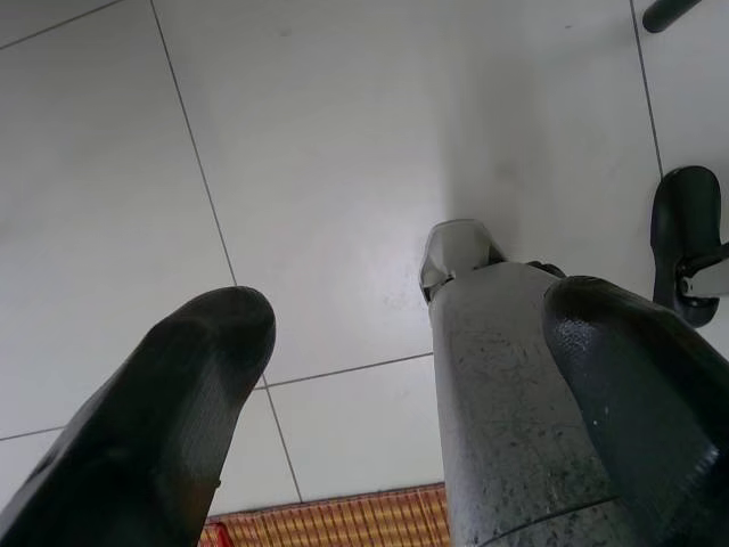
measured depth of the spot at pixel (390, 49)	58.6 centimeters.
depth of the spot at pixel (223, 438)	8.1 centimeters.
the spot at pixel (488, 66) z-depth	57.8 centimeters.
greater camera distance (the spot at pixel (705, 59), the spot at pixel (604, 394))	The spot at pixel (705, 59).
straight-line distance the spot at pixel (223, 438) to the spot at pixel (390, 359)	59.9 centimeters.
